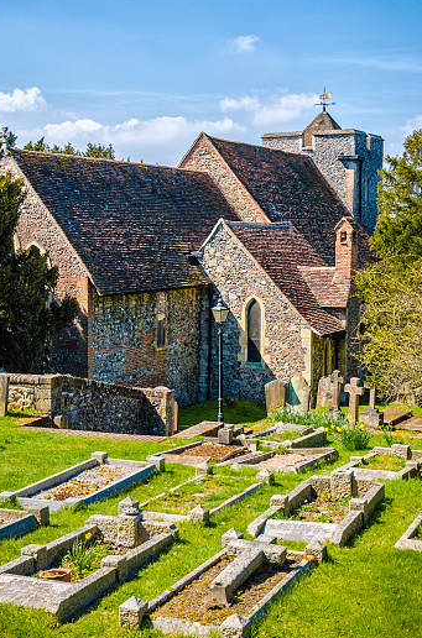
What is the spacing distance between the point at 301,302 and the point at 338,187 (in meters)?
15.9

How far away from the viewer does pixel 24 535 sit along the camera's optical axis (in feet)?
37.0

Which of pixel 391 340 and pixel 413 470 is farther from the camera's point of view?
pixel 391 340

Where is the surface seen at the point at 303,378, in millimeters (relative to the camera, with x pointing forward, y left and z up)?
(25856, -3016, -1950)

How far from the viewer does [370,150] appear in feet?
139

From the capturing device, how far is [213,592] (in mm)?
8843

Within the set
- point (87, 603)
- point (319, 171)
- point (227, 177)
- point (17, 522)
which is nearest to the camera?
point (87, 603)

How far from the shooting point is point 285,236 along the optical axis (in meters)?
29.8

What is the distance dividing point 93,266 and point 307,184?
54.6 ft

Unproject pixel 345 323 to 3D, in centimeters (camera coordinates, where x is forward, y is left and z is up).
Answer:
(2760, -468, -15)

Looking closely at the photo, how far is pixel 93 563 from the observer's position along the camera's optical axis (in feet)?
33.8

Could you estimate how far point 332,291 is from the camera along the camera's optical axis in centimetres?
2794

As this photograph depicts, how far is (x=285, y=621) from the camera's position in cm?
856

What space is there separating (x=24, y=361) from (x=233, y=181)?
13.9 meters

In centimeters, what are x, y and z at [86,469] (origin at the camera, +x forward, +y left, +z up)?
(1478, 233, -280)

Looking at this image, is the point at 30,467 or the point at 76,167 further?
the point at 76,167

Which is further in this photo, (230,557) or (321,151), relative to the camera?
(321,151)

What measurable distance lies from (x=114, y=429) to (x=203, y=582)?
1163cm

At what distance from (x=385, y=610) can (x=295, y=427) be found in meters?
10.6

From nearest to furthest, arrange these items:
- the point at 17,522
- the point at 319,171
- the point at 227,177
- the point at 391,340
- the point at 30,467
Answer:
the point at 17,522
the point at 30,467
the point at 391,340
the point at 227,177
the point at 319,171

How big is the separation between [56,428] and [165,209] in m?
13.4

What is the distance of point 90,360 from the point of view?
947 inches

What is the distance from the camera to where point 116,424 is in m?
20.9
